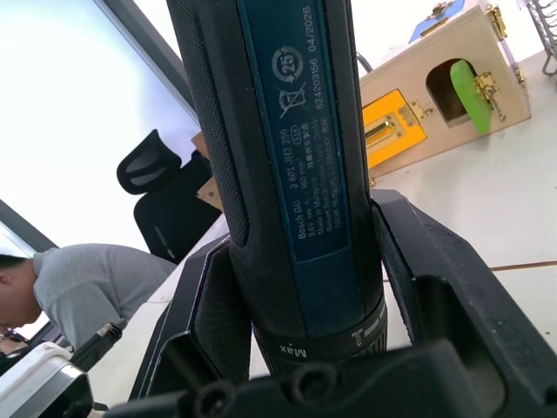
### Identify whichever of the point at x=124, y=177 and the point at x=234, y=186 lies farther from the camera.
point at x=124, y=177

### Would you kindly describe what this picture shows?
A black gripper holds a dark Bosch Go power tool with a blue-green label above a white table, with a wooden box fitted with latches, a black office chair and a person in a grey shirt in the background.

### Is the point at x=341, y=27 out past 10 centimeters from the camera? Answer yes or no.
No.

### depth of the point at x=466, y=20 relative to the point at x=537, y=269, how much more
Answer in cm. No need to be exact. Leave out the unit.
8

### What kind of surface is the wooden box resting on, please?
It is resting on a white tabletop.

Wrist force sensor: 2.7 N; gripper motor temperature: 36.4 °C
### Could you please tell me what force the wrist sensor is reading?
The wrist force sensor is reading 2.7 N.

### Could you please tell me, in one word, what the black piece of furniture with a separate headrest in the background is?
Chair

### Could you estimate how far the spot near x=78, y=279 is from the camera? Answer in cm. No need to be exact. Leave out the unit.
89

